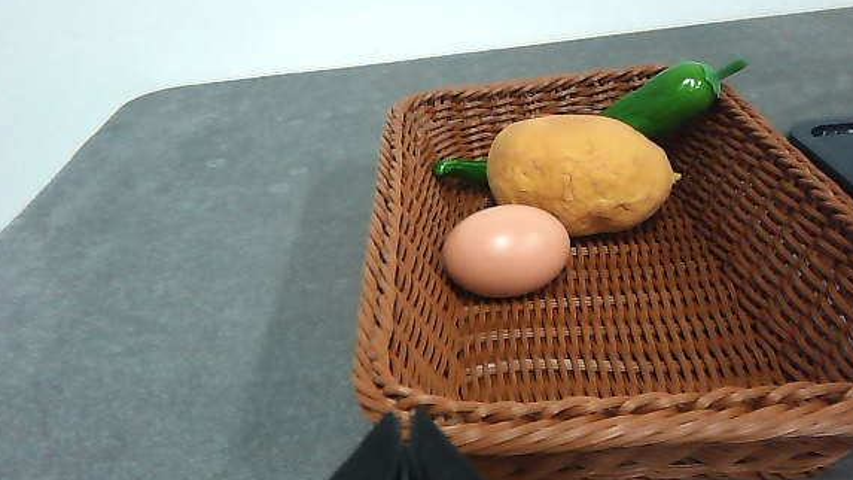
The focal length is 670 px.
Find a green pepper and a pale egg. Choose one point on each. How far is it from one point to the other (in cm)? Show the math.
Green pepper: pixel (669, 96), depth ≈ 36.7 cm
Pale egg: pixel (506, 249), depth ≈ 30.6 cm
Gap across the image ≈ 12.8 cm
Depth gap = 36.7 − 30.6 = 6.1 cm
Straight-line distance = √(gap across the image² + depth gap²) = √(12.8² + 6.1²) = 14.2 cm
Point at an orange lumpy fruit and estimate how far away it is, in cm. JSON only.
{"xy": [581, 173], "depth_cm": 32.6}
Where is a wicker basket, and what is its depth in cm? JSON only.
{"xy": [590, 425], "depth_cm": 19.2}
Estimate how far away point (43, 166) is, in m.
0.75
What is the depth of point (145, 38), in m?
0.69
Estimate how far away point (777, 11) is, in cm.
70.3
